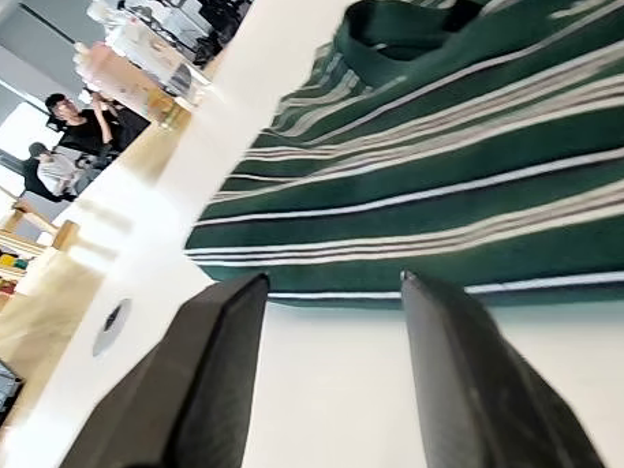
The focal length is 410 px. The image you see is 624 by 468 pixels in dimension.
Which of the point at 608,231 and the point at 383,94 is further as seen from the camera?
the point at 383,94

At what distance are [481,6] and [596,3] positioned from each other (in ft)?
0.23

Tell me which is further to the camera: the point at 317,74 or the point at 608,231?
the point at 317,74

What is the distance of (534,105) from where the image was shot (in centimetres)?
14.6

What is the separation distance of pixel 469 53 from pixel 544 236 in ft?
0.38

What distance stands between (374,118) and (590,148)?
122mm

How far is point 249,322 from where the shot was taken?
0.08m

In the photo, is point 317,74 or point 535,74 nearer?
point 535,74

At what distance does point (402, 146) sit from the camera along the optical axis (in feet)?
0.62

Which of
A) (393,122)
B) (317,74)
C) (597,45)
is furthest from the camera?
(317,74)

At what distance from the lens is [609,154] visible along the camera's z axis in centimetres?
11.8

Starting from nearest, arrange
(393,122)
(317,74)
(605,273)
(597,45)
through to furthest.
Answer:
(605,273) < (597,45) < (393,122) < (317,74)

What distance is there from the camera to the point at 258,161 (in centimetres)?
30.1

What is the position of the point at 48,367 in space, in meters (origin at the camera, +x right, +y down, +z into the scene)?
(-0.294, 0.149, 0.466)

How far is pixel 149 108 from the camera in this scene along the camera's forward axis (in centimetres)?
78.5

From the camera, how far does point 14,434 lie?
41.9 centimetres

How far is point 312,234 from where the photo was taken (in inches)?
7.79

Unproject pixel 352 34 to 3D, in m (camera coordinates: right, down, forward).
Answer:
(0.026, -0.127, 0.265)

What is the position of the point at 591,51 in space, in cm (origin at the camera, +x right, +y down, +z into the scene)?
(9.7, -6.3, 14.2)

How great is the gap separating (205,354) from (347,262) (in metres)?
0.12

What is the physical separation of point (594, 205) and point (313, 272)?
109 millimetres

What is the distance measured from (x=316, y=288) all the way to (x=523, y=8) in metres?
0.16

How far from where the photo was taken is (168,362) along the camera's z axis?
0.206 feet
